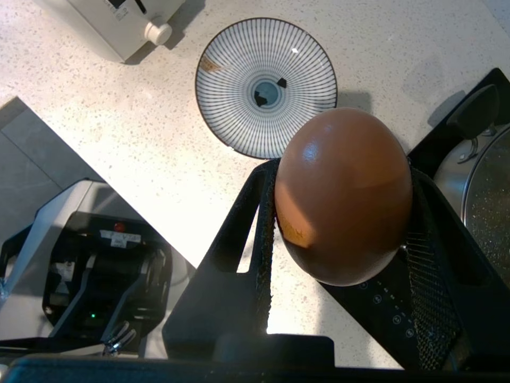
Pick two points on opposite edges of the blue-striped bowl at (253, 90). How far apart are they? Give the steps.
True size ≈ 18.3 cm
Edge pixels: (210, 130), (312, 37)
Apparent size = √((312 − 210)² + (130 − 37)²) = 138 px
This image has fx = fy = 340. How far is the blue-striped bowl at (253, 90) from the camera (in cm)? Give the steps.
Depth = focal length × true size ÷ apparent size = 340 × 18.3 ÷ 138 = 45.1 cm
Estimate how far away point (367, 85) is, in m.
0.50
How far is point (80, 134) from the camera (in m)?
0.42
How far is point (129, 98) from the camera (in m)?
0.43
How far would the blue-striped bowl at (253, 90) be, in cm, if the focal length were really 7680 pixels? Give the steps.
Depth = focal length × true size ÷ apparent size = 7680 × 18.3 ÷ 138 = 1018.4 cm
